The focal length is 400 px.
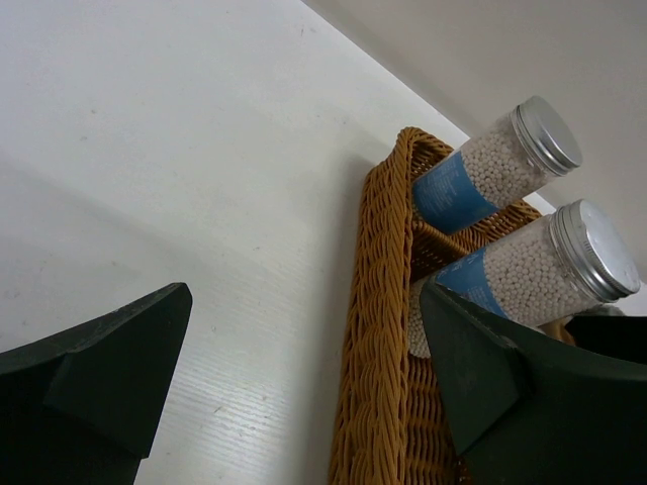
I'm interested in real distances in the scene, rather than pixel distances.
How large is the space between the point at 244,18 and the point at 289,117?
0.13 metres

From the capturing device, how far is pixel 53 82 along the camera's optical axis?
25.2cm

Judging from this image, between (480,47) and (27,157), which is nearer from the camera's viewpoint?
(27,157)

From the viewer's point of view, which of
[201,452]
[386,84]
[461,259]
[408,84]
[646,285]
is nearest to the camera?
[201,452]

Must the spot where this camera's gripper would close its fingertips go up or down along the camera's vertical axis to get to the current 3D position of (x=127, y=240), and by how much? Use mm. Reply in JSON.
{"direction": "up", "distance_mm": 21}

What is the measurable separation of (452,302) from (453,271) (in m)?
0.16

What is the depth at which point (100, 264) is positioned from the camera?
21.7 cm

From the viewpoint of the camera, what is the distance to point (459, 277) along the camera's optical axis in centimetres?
25.8

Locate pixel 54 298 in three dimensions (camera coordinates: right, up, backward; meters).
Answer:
(-0.133, -0.026, -0.198)

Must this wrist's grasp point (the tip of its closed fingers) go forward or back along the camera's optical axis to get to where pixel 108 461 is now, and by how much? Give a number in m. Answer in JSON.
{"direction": "back", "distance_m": 0.055}

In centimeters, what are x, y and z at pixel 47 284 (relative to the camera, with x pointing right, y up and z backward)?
(-13.7, -1.8, -19.9)

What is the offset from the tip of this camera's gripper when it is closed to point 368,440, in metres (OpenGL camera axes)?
(0.033, -0.086, -0.059)

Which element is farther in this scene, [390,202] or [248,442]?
[390,202]

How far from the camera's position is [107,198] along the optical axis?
0.24 metres

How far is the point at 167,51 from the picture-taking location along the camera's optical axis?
321 millimetres

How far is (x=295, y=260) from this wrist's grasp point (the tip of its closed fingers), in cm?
14.5

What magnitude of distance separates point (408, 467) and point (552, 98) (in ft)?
1.73

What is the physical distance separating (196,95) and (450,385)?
292mm

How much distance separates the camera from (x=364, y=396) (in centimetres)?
23.4

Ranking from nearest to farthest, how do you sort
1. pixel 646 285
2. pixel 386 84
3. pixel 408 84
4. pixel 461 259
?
pixel 461 259
pixel 386 84
pixel 408 84
pixel 646 285

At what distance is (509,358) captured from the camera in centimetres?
8.0

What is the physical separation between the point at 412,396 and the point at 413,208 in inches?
5.78

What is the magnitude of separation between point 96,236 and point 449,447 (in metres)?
0.27

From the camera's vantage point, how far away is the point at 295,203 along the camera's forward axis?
12.64 inches

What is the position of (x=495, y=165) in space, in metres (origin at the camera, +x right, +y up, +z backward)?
(0.125, 0.058, -0.273)

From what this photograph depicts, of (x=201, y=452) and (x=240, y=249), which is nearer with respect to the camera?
(x=201, y=452)

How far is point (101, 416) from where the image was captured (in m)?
0.09
